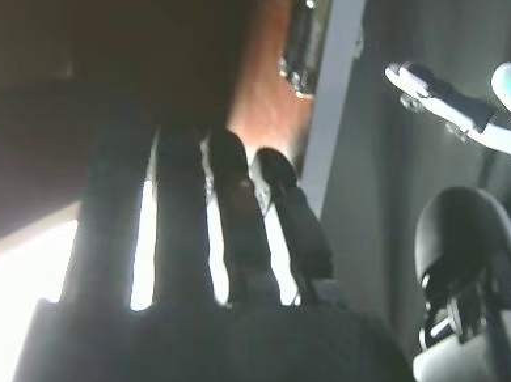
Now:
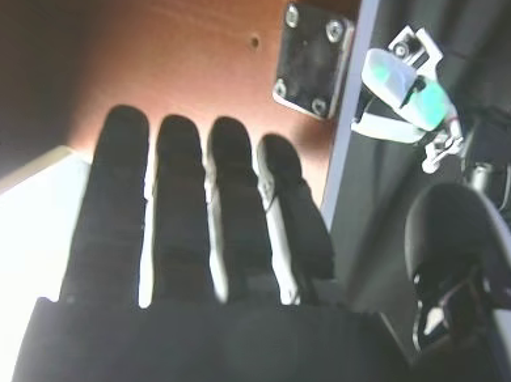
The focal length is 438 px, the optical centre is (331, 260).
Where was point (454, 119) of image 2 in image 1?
out of view
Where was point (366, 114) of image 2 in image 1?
[489, 125]
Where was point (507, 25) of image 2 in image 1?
out of view
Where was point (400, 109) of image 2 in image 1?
out of view
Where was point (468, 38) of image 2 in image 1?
out of view
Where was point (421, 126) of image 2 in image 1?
out of view
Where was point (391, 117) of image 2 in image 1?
out of view
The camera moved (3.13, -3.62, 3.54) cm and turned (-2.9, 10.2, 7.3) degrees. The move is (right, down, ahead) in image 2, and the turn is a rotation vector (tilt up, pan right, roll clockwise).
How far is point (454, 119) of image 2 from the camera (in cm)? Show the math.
In image 1: out of view, so can't triangulate
Depth by eye ≈ 47.9 cm
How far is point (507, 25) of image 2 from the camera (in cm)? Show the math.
In image 1: out of view, so can't triangulate
Depth by eye ≈ 79.4 cm
